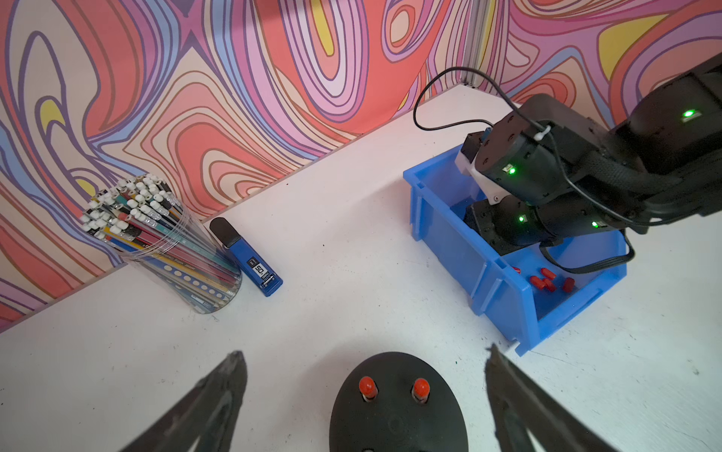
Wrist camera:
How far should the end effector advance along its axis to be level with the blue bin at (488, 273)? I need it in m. 0.160
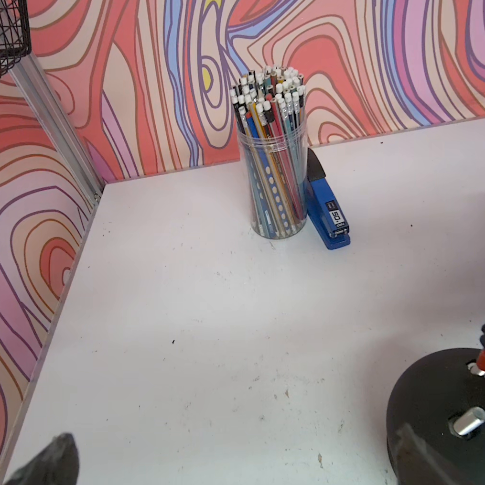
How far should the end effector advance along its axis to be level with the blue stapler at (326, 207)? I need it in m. 0.358
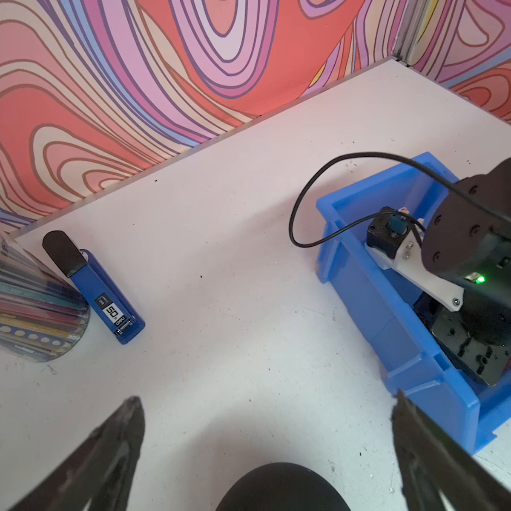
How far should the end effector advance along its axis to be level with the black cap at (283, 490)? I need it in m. 0.042
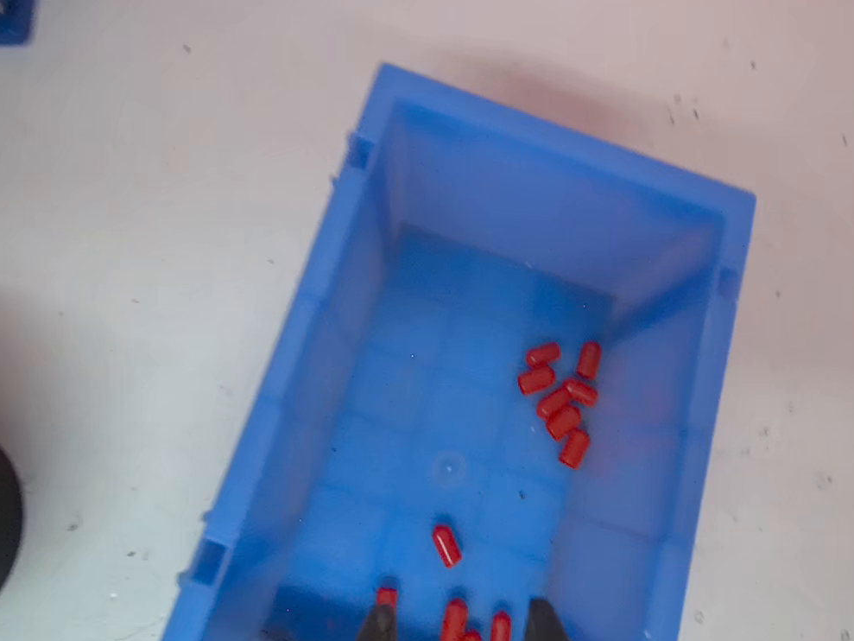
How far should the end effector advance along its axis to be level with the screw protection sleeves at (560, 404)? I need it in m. 0.191
